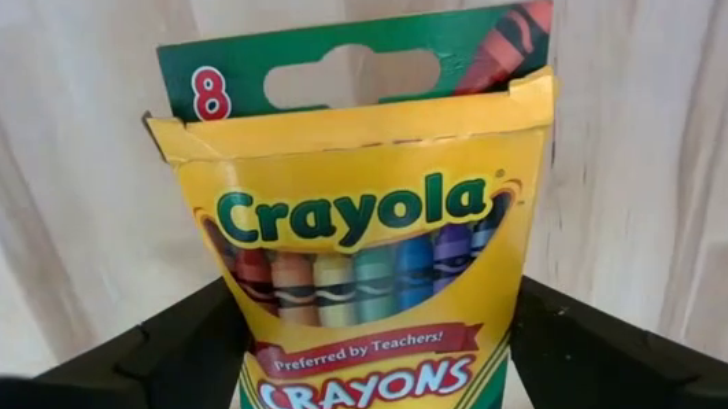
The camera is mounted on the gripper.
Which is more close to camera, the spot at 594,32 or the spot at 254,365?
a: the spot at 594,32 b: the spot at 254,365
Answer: b
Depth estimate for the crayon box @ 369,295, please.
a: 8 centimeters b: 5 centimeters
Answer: a
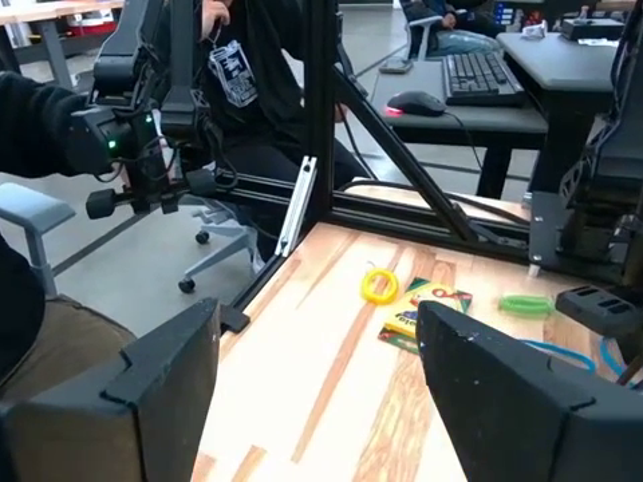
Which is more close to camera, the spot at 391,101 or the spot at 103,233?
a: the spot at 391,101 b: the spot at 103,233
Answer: a
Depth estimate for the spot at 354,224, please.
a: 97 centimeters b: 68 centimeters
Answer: b
